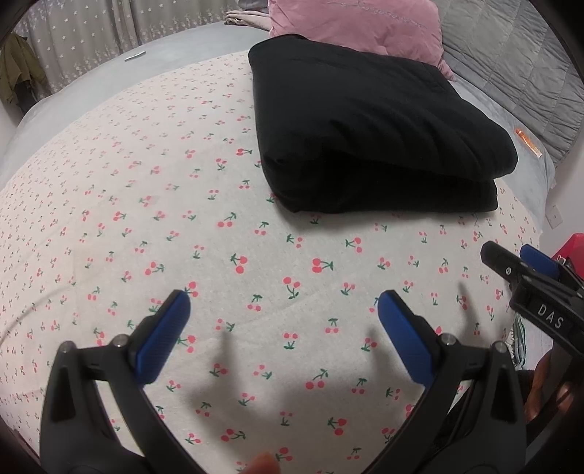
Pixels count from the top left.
Of the surface at (272, 322) and the surface at (321, 68), which lies nearer to the camera?
Answer:
The surface at (272, 322)
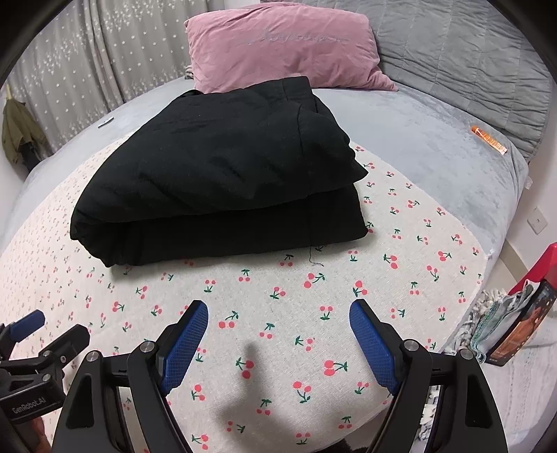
Of the surface at (422, 164) and the surface at (232, 417), which lies nearer to the camera?
Answer:
The surface at (232, 417)
